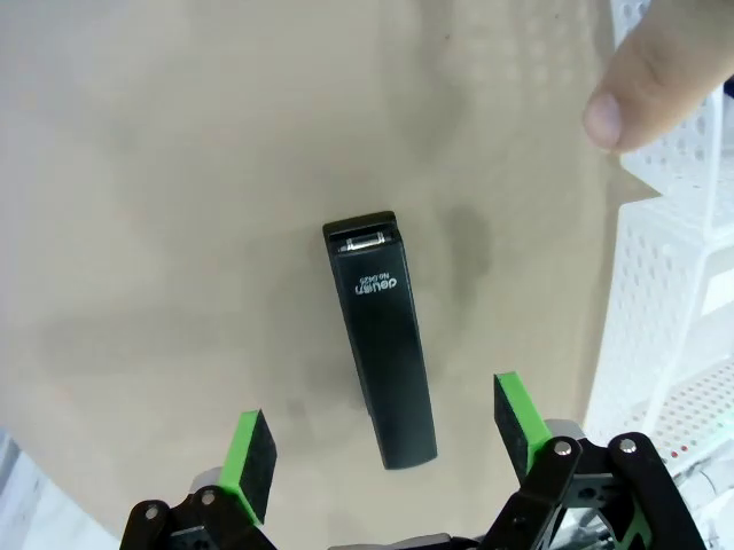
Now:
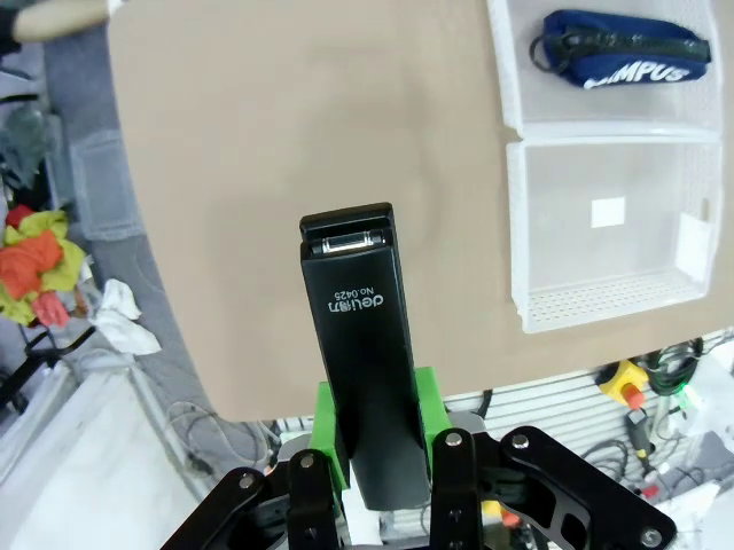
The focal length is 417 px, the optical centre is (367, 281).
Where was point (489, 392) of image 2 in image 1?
hidden
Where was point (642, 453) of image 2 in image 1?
hidden
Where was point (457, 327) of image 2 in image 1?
[496, 477]
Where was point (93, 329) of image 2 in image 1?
hidden
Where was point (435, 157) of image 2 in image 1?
[488, 244]
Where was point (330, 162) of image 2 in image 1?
[253, 279]
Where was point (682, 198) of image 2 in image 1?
out of view
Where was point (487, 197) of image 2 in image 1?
[575, 304]
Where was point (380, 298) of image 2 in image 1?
moved
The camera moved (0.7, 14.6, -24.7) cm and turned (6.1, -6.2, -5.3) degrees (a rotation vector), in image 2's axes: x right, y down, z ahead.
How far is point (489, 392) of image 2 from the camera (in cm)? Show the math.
In image 1: hidden, so can't triangulate
Depth by eye ~ 71.9 cm
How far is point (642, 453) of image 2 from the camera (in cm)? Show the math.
In image 1: hidden, so can't triangulate
Depth by eye ~ 77.7 cm
